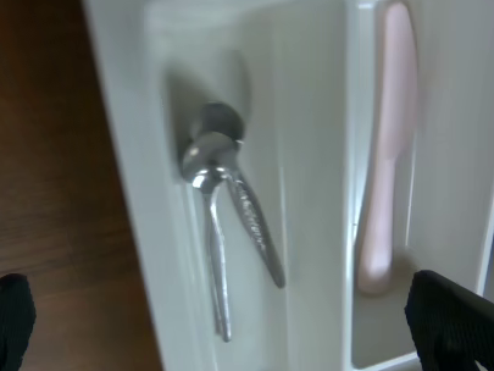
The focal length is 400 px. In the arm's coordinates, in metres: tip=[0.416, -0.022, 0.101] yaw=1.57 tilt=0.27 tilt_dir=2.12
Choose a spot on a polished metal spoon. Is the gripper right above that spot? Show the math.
Polished metal spoon: pixel (217, 123)
Spot straight below the gripper: (173, 162)
Gap right in the picture: about 0.020 m
Gap up in the picture: about 0.018 m
Picture right, in the arm's axes = (cos(yaw), sin(yaw)) = (cos(1.57), sin(1.57)) = (0.001, 1.000)
Picture up, in the arm's axes = (-sin(yaw), cos(yaw)) = (-1.000, 0.001)
Move = gap right * picture right + gap up * picture up = 0.020 * (0.001, 1.000) + 0.018 * (-1.000, 0.001) = (-0.018, 0.020) m
Target = tip + move = (0.416, -0.022) + (-0.018, 0.020) = (0.398, -0.002) m
Length of the move = sqrt((-0.018)^2 + 0.020^2) = 0.027 m
Lined up (within 0.02 m)? 0.027 >= 0.02, so no
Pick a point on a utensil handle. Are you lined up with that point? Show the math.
Utensil handle: pixel (215, 236)
Spot straight below the gripper: (173, 162)
Gap right in the picture: about 0.023 m
Gap up in the picture: about -0.049 m
Picture right, in the arm's axes = (cos(yaw), sin(yaw)) = (cos(1.57), sin(1.57)) = (0.001, 1.000)
Picture up, in the arm's axes = (-sin(yaw), cos(yaw)) = (-1.000, 0.001)
Move = gap right * picture right + gap up * picture up = 0.023 * (0.001, 1.000) + (-0.049) * (-1.000, 0.001) = (0.049, 0.023) m
Target = tip + move = (0.416, -0.022) + (0.049, 0.023) = (0.465, 0.001) m
Length of the move = sqrt(0.049^2 + 0.023^2) = 0.054 m
Lined up (within 0.02 m)? 0.054 >= 0.02, so no
